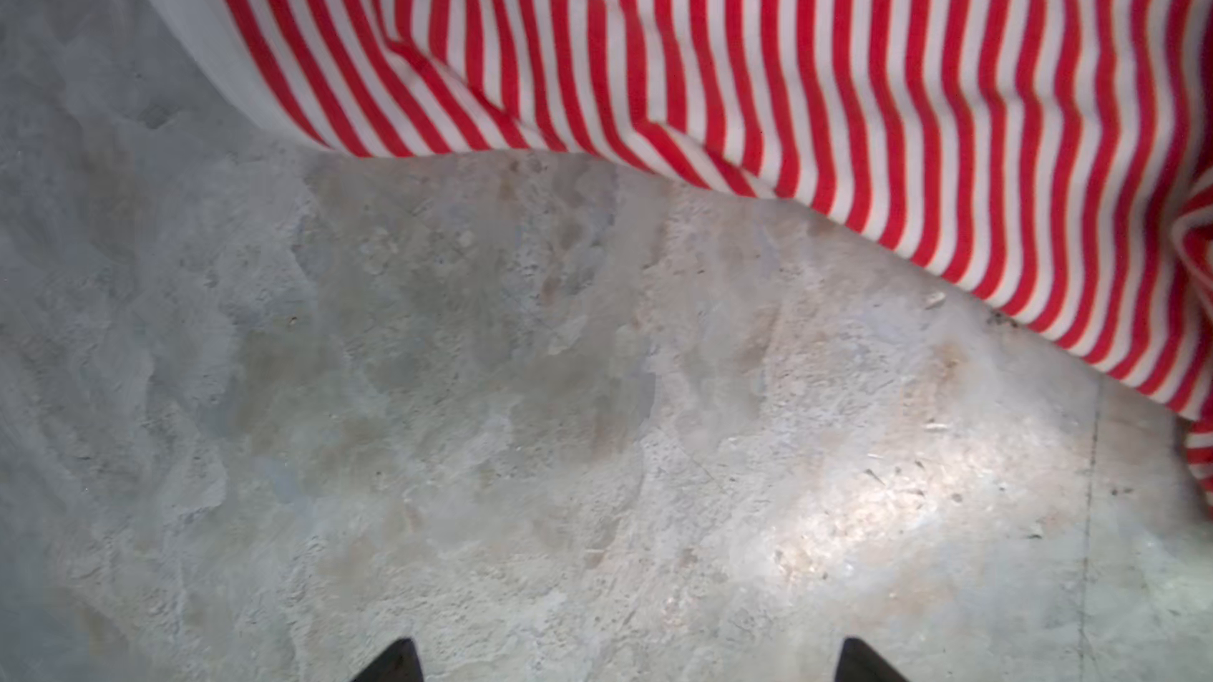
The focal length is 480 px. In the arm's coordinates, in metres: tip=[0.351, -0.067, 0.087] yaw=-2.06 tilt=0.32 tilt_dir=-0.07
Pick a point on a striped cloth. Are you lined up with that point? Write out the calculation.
Striped cloth: at (1050, 116)
Going straight down, the gripper lands at: (654, 496)
Offset right in the image ≈ 0.112 m
Offset up in the image ≈ 0.113 m
Image right, in the arm's axes = (cos(yaw), sin(yaw)) = (cos(-2.06), sin(-2.06)) = (-0.470, -0.883)
Image up, in the arm's axes = (-sin(yaw), cos(yaw)) = (0.883, -0.470)
Move = offset right × image right + offset up × image up = 0.112 × (-0.470, -0.883) + 0.113 × (0.883, -0.470) = (0.047, -0.152) m
Target = tip + move = (0.351, -0.067) + (0.047, -0.152) = (0.398, -0.219) m
Distance to move = √(0.047² + (-0.152)²) = 0.159 m
Lined up (within 0.02 m)? 0.159 ≥ 0.02, so no
